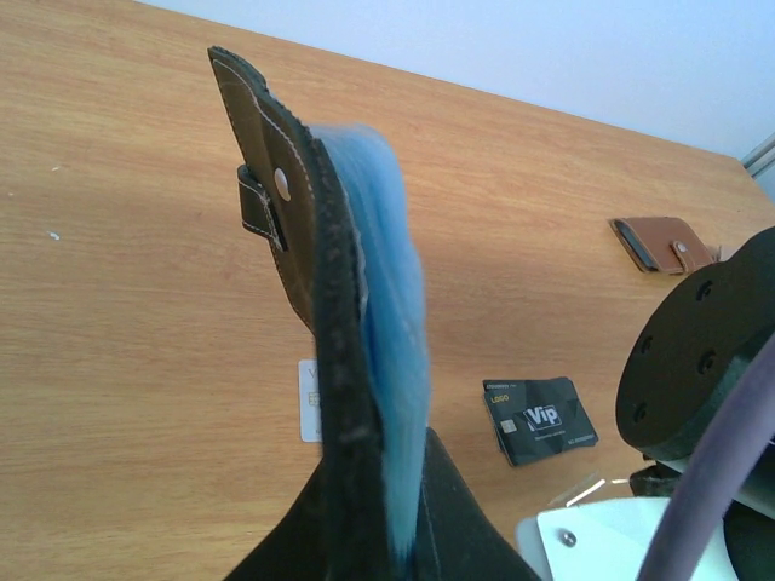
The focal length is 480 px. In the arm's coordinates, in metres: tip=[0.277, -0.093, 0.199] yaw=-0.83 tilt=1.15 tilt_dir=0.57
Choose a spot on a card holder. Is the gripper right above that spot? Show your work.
Card holder: at (327, 303)
Where the gripper would land: (253, 573)
Gap right in the picture ~ -0.023 m, after correcting for the viewing angle (in raw pixels, the point is right of the landing spot)
Gap up in the picture ~ 0.006 m
Picture right, in the arm's axes = (cos(yaw), sin(yaw)) = (cos(-0.83), sin(-0.83)) = (0.675, -0.738)
Picture up, in the arm's axes = (-sin(yaw), cos(yaw)) = (0.738, 0.675)
Move = gap right * picture right + gap up * picture up = -0.023 * (0.675, -0.738) + 0.006 * (0.738, 0.675) = (-0.011, 0.021) m
Goal = tip + move = (0.277, -0.093) + (-0.011, 0.021) = (0.266, -0.072) m
Length of the move = sqrt((-0.011)**2 + 0.021**2) = 0.024 m
Lined up (within 0.02 m)? 0.024 >= 0.02, so no
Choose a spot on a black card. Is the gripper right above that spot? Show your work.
Black card: at (539, 420)
Where the gripper would land: (253, 573)
Gap right in the picture ~ 0.188 m
Gap up in the picture ~ 0.108 m
Picture right, in the arm's axes = (cos(yaw), sin(yaw)) = (cos(-0.83), sin(-0.83)) = (0.675, -0.738)
Picture up, in the arm's axes = (-sin(yaw), cos(yaw)) = (0.738, 0.675)
Move = gap right * picture right + gap up * picture up = 0.188 * (0.675, -0.738) + 0.108 * (0.738, 0.675) = (0.207, -0.066) m
Goal = tip + move = (0.277, -0.093) + (0.207, -0.066) = (0.484, -0.159) m
Length of the move = sqrt(0.207**2 + (-0.066)**2) = 0.217 m
Lined up (within 0.02 m)? 0.217 >= 0.02, so no
